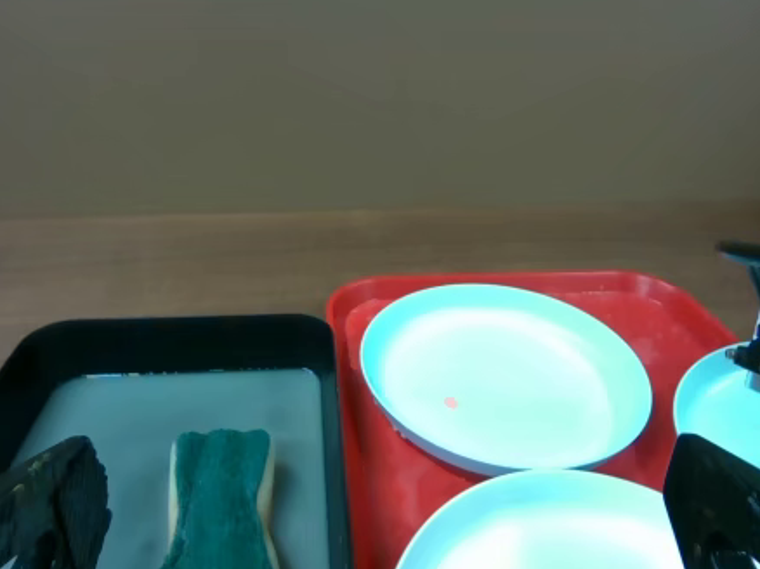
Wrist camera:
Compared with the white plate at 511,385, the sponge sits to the left in the photo.
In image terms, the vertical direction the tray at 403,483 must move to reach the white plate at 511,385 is up.
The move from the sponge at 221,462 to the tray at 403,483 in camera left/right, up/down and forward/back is 9cm right, 2cm down and 3cm forward.
